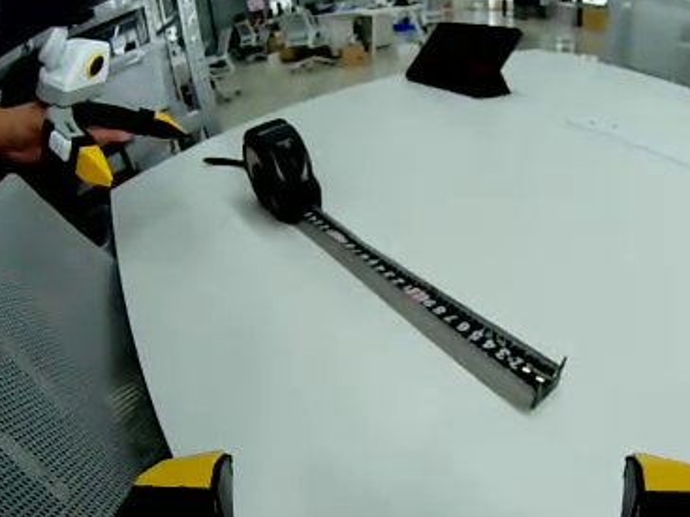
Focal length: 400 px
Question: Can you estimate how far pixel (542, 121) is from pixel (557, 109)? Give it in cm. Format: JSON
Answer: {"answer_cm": 6}

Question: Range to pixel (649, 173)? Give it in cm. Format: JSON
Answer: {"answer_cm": 32}

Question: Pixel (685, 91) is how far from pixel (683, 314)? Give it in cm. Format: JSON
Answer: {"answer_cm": 70}

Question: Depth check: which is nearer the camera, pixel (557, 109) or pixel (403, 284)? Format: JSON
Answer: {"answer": "pixel (403, 284)"}

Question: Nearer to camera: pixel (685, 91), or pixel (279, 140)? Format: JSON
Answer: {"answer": "pixel (279, 140)"}

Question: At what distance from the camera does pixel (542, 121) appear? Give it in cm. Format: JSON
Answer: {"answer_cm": 45}

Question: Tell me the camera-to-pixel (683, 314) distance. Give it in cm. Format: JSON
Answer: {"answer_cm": 19}

